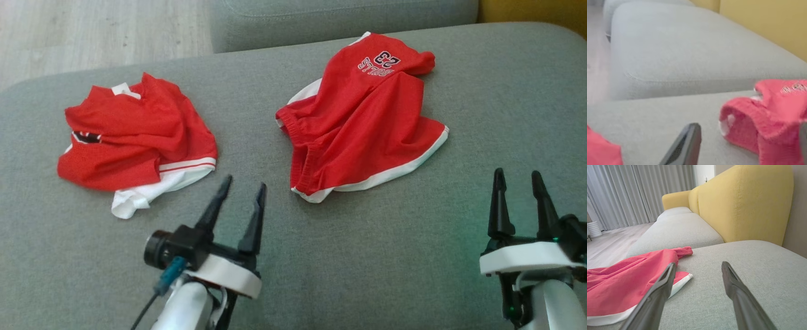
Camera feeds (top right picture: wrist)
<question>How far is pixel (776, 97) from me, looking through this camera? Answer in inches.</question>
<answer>12.5 in</answer>
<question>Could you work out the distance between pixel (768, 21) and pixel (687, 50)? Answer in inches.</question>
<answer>21.0 in</answer>
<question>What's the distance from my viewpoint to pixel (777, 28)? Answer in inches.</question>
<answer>39.2 in</answer>
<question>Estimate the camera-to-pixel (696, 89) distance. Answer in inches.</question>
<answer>22.5 in</answer>
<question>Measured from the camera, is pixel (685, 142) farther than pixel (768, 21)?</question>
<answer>no</answer>
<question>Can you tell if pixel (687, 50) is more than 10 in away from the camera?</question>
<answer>yes</answer>
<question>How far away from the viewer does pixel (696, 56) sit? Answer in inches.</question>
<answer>25.3 in</answer>
